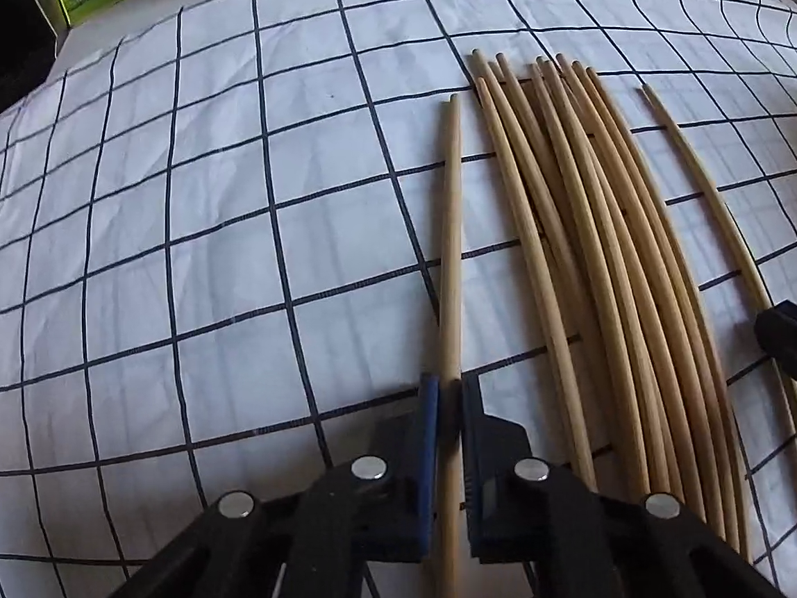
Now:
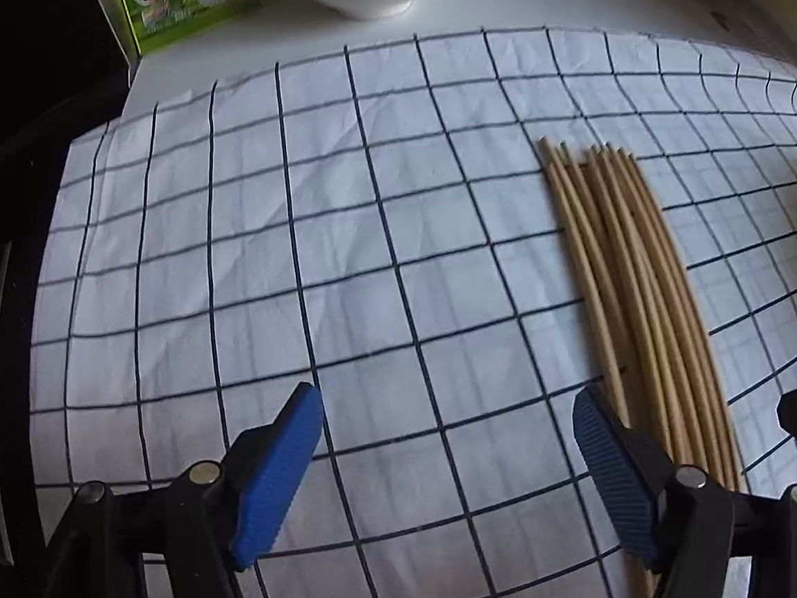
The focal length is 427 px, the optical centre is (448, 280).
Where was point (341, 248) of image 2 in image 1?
[216, 194]
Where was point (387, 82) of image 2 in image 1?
[293, 9]
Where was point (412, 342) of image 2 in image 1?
[283, 303]
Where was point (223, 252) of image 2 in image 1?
[102, 212]
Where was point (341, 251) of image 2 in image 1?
[215, 197]
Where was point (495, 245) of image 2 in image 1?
[399, 176]
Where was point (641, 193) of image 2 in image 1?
[603, 111]
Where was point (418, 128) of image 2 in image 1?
[322, 53]
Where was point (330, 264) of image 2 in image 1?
[201, 213]
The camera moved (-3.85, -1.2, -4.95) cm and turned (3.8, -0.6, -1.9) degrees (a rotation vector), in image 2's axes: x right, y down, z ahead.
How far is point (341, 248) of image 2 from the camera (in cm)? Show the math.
Same point in image 1: (216, 194)
Lens distortion: too large to triangulate
Estimated depth ≈ 20.2 cm
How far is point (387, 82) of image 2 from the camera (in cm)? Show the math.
Same point in image 1: (293, 9)
Lens distortion: too large to triangulate
Estimated depth ≈ 24.6 cm
